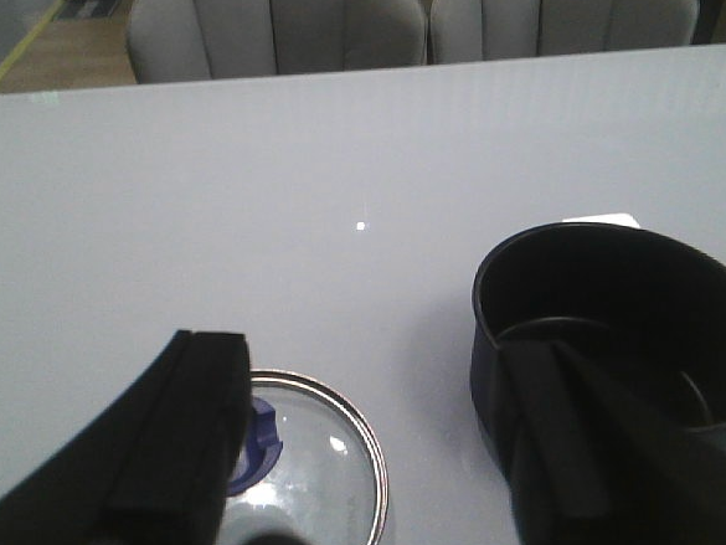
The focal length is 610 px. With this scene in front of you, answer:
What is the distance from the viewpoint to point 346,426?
0.402 m

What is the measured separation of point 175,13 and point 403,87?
16.51 inches

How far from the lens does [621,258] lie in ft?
1.348

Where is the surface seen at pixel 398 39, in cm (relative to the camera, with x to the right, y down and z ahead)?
(6.1, -39.5, 101.2)

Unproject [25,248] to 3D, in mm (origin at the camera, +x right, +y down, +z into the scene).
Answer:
(-300, -22, 550)

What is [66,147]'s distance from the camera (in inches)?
27.07

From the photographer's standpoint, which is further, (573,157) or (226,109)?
(226,109)

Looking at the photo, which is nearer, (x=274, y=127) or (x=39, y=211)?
(x=39, y=211)

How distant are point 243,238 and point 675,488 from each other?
510 millimetres

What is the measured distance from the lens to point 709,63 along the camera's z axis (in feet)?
2.784

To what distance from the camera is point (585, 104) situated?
760 mm

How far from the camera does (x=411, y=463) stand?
0.382 metres

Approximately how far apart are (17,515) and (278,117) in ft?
2.329

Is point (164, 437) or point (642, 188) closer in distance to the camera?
point (164, 437)

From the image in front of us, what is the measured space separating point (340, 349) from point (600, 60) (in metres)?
0.657

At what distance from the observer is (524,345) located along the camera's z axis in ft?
0.356

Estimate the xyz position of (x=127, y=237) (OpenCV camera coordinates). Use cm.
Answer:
(-21.5, -3.2, 56.1)

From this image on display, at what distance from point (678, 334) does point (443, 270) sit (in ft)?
0.601

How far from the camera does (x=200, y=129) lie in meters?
0.720

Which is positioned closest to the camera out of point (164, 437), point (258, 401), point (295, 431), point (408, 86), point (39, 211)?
point (164, 437)

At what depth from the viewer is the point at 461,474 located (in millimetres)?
376

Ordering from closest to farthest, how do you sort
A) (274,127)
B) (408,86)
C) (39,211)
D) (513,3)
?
1. (39,211)
2. (274,127)
3. (408,86)
4. (513,3)

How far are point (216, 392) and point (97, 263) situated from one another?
19.16 inches
